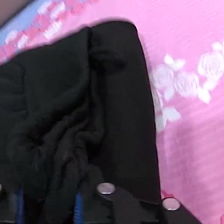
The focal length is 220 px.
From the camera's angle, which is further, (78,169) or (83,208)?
(78,169)

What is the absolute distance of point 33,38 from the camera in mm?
345

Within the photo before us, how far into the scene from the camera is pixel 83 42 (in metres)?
0.18

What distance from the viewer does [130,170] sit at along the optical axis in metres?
0.13

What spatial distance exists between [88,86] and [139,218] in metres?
0.11

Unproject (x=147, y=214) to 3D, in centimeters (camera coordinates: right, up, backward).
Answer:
(1.7, -4.2, -8.0)

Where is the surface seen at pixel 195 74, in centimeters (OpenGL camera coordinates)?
(6.9, 2.8, -16.2)

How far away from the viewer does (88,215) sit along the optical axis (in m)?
0.07

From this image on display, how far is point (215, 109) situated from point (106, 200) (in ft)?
0.34

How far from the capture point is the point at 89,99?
15.4cm

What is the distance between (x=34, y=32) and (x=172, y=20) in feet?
0.87

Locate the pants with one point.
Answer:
[58, 137]

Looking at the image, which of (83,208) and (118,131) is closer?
(83,208)

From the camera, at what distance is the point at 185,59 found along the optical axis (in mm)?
173

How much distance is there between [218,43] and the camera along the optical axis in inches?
6.43

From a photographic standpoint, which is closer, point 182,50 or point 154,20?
point 182,50

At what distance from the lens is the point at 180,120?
150mm
